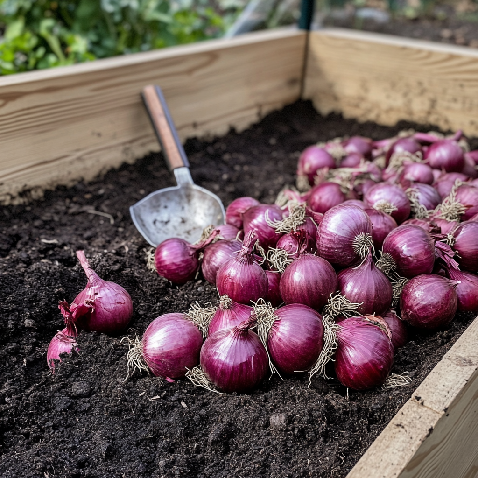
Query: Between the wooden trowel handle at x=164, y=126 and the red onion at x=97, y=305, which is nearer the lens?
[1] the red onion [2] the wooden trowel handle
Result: 1
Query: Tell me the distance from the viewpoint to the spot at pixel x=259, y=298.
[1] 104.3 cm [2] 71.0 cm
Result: 2
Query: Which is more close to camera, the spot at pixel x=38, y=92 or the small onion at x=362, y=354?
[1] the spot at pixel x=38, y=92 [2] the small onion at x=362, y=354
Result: 2
